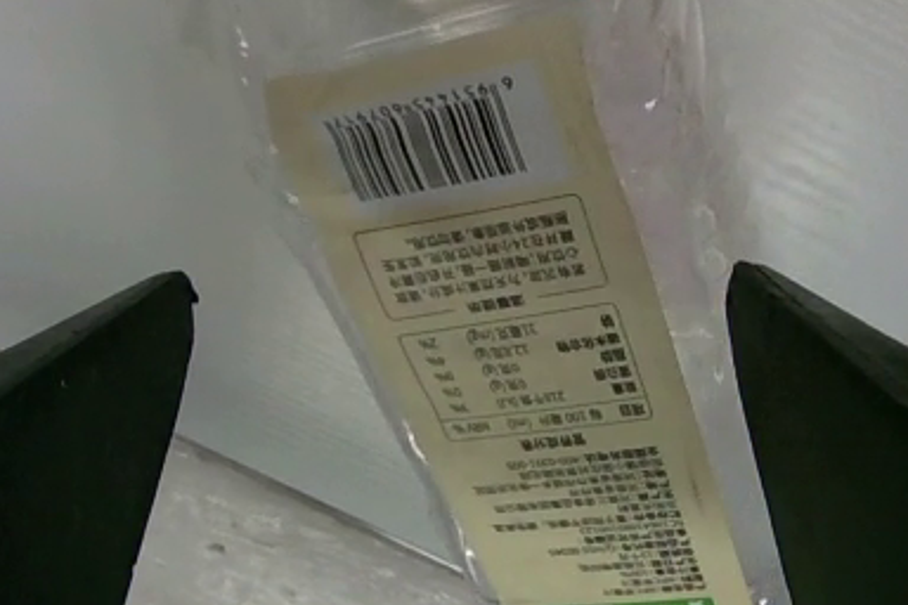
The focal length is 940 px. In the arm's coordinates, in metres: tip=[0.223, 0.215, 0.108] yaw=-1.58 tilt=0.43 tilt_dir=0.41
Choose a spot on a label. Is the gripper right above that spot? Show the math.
Label: pixel (452, 171)
Going straight down, the gripper lands at: (458, 286)
Error right in the image ≈ 0.000 m
Error up in the image ≈ 0.021 m
Image right, in the arm's axes = (cos(yaw), sin(yaw)) = (cos(-1.58), sin(-1.58)) = (-0.009, -1.000)
Image up, in the arm's axes = (-sin(yaw), cos(yaw)) = (1.000, -0.009)
Move = error right * image right + error up * image up = 0.000 * (-0.009, -1.000) + 0.021 * (1.000, -0.009) = (0.021, 0.000) m
Goal = tip + move = (0.223, 0.215) + (0.021, 0.000) = (0.244, 0.215) m
Length of the move = sqrt(0.021^2 + 0.000^2) = 0.021 m
Lined up (within 0.02 m)? 0.021 >= 0.02, so no
